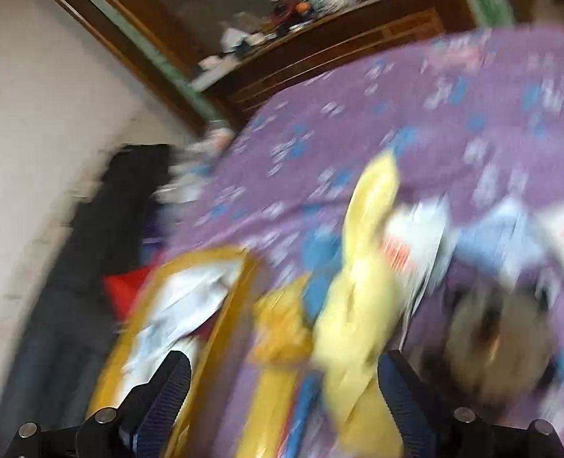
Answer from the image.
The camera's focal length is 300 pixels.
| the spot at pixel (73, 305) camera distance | 968 millimeters |
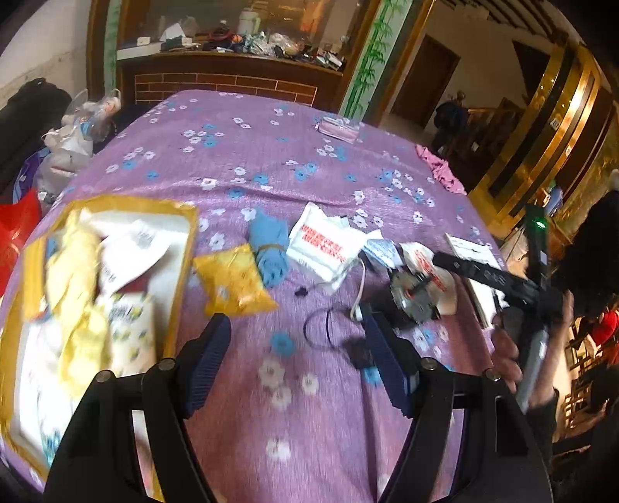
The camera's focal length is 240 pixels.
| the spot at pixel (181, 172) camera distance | 308 millimeters |
